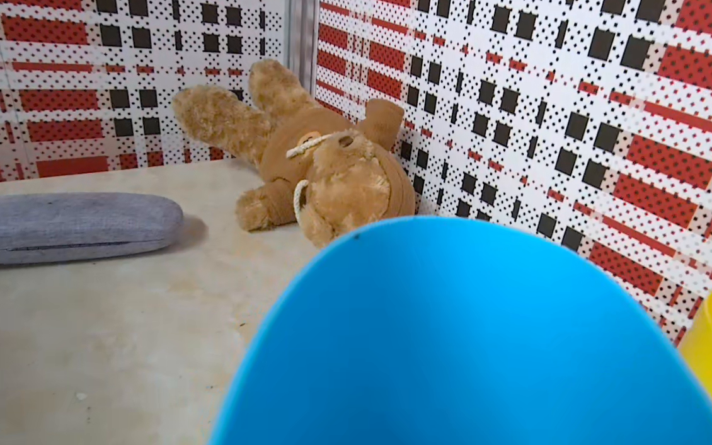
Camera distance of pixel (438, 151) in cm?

Depth: 52.9 centimetres.

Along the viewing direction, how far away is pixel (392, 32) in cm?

54.3 centimetres or so.

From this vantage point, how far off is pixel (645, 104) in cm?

About 32.1 centimetres.

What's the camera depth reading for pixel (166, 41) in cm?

That's 59.5 centimetres.

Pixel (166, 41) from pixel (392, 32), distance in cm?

28.7 centimetres

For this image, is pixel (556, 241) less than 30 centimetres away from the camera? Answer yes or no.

no

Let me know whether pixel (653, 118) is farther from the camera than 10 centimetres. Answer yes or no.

yes

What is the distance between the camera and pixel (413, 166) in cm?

56.9 centimetres or so.

